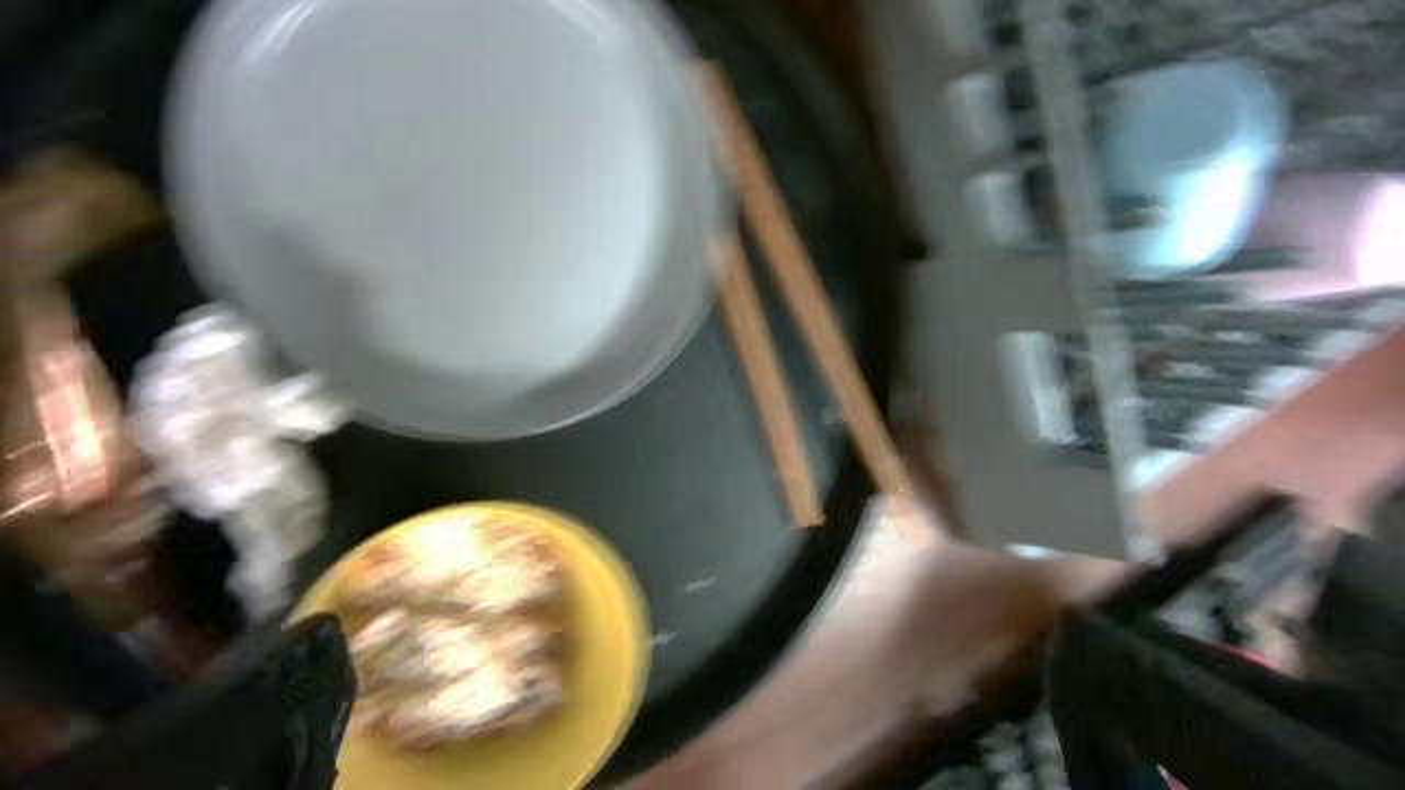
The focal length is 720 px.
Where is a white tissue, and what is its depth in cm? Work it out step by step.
Position in the image: (211, 415)
Edge pixels: (174, 328), (318, 544)
Size in pixels = √((318 − 174)² + (544 − 328)²) = 260 px
True size ≈ 8.4 cm
Depth = focal length × true size ÷ size in pixels = 720 × 8.4 ÷ 260 = 23.3 cm
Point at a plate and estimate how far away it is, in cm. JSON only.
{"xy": [429, 211], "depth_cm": 26.9}
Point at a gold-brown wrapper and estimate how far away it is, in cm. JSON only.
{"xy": [64, 415], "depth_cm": 20.6}
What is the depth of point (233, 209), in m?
0.23
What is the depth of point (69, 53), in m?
0.21
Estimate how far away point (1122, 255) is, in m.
0.34
